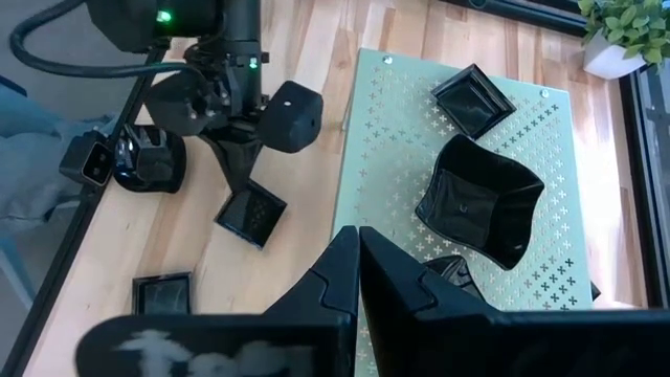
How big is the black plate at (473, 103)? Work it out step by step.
True size ≈ 6.1 cm
Opposite edges: (452, 76), (493, 125)
Size in pixels = √((493 − 452)² + (125 − 76)²) = 64 px
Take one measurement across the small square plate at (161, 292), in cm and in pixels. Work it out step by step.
True size ≈ 5.9 cm
Opposite edges: (133, 294), (189, 293)
Size in pixels = √((189 − 133)² + (294 − 293)²) = 56 px
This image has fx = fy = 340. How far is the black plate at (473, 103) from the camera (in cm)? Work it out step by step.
Distance = focal length × true size ÷ size in pixels = 340 × 6.1 ÷ 64 = 32.4 cm
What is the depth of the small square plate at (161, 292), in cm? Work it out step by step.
Distance = focal length × true size ÷ size in pixels = 340 × 5.9 ÷ 56 = 35.8 cm
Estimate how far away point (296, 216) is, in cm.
43.3
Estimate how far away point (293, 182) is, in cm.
44.6
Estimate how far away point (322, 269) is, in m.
0.075
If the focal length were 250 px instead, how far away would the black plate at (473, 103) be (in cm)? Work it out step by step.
Distance = focal length × true size ÷ size in pixels = 250 × 6.1 ÷ 64 = 23.8 cm
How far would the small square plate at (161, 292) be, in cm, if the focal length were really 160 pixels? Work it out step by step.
Distance = focal length × true size ÷ size in pixels = 160 × 5.9 ÷ 56 = 16.9 cm
